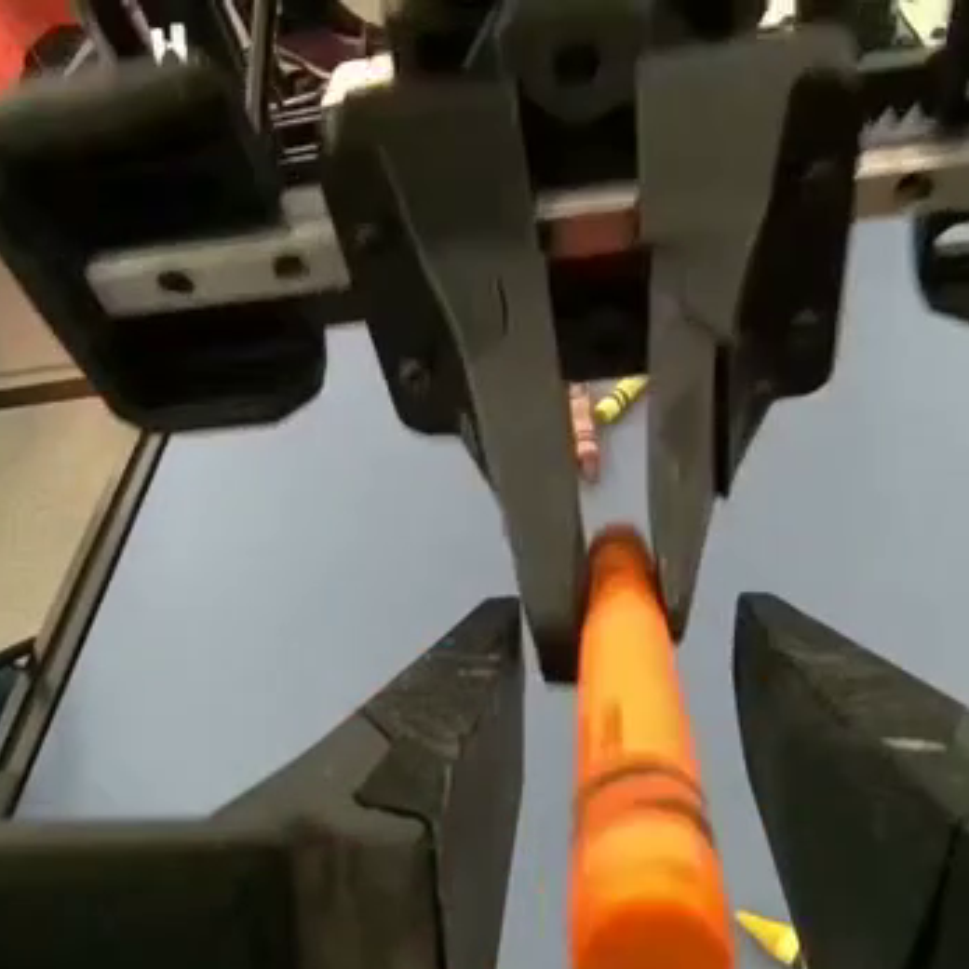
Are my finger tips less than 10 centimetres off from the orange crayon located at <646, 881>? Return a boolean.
true
